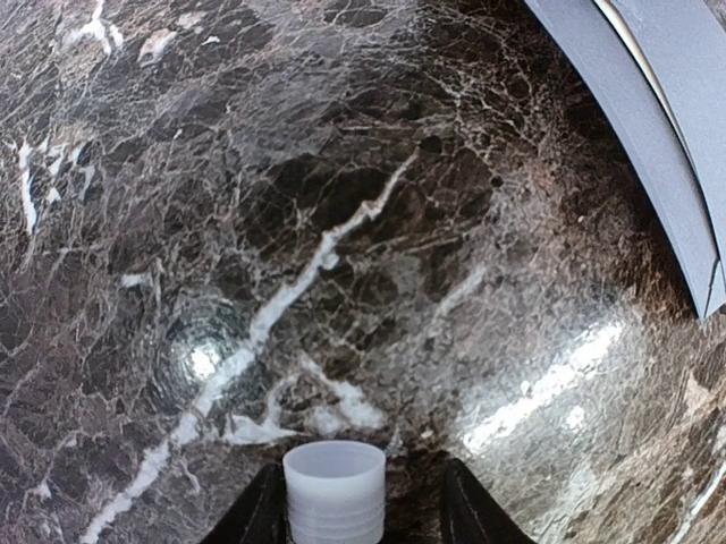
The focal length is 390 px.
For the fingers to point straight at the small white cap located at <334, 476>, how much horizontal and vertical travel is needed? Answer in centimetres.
0.7 centimeters to the left, 1.3 centimeters up.
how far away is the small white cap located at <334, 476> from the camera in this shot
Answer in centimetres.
7.9 centimeters.
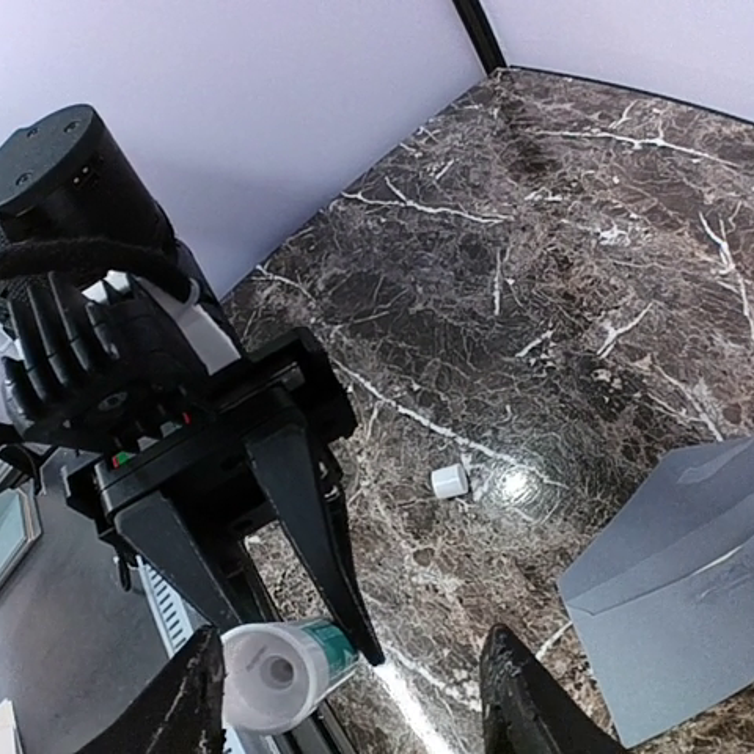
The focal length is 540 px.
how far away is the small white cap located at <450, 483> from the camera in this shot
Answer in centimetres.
39.5 centimeters.
